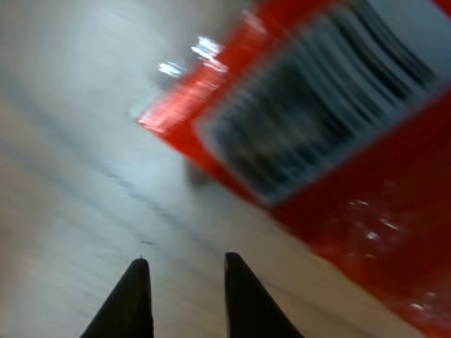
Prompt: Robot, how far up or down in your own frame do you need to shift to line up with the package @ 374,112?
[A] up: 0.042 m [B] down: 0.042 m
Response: [A]

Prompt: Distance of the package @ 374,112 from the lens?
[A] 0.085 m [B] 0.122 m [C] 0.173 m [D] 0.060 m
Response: [A]

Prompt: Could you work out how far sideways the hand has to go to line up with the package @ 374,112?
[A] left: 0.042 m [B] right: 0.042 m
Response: [B]

